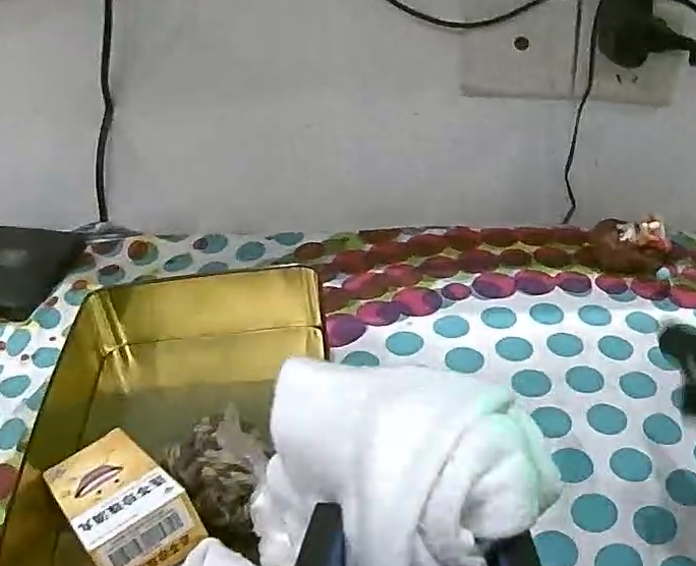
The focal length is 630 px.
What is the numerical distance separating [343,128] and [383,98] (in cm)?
3.9

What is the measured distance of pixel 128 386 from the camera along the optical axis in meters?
0.379

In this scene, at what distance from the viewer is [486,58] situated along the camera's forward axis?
43.6cm

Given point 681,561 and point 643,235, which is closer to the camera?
point 681,561

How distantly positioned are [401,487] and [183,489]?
162mm

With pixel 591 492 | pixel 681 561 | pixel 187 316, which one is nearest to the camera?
pixel 681 561

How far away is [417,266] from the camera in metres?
0.470

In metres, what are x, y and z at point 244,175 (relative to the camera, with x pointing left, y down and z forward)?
(0.085, -0.088, 0.503)

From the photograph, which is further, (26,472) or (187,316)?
(187,316)

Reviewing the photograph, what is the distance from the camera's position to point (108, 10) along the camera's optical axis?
39.4 centimetres

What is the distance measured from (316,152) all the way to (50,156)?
235 mm

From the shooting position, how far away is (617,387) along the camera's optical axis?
351 millimetres

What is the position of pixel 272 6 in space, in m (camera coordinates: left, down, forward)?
(0.059, -0.203, 0.425)

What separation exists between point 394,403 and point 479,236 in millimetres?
398

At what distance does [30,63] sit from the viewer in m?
0.446

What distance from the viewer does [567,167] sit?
48.5cm

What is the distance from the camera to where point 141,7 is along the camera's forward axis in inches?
16.71

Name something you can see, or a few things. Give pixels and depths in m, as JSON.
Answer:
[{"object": "spotted tablecloth", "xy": [631, 466], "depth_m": 0.302}, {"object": "gold tin box", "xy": [204, 314], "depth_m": 0.398}, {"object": "barcode", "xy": [147, 539], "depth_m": 0.229}, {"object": "crumpled brownish wad", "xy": [219, 456], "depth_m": 0.264}]
